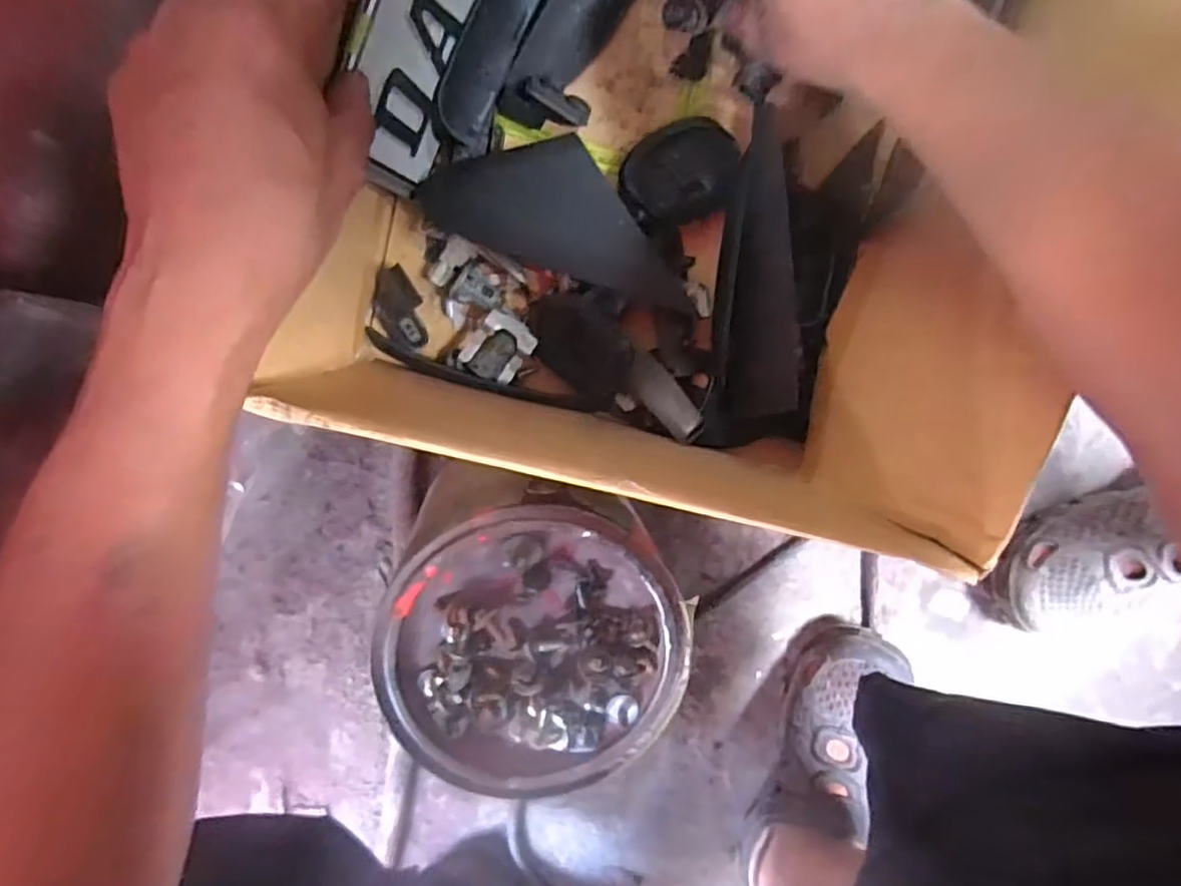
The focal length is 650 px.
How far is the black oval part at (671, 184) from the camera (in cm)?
43.1
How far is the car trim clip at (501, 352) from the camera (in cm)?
43.7
